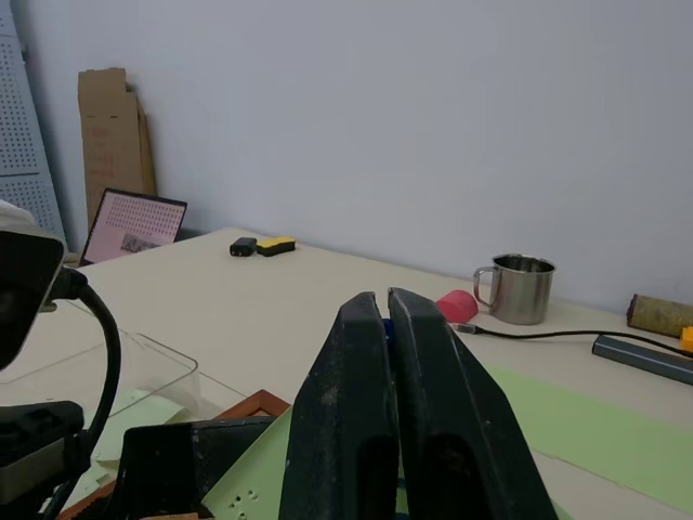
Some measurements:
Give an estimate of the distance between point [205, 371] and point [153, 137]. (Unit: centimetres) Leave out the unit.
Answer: 80.0
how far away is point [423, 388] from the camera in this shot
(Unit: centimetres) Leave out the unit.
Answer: 6.3
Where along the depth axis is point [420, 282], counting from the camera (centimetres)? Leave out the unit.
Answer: 67.6
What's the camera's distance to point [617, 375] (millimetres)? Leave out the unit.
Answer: 434
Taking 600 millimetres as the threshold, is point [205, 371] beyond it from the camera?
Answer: No
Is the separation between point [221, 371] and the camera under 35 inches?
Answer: Yes
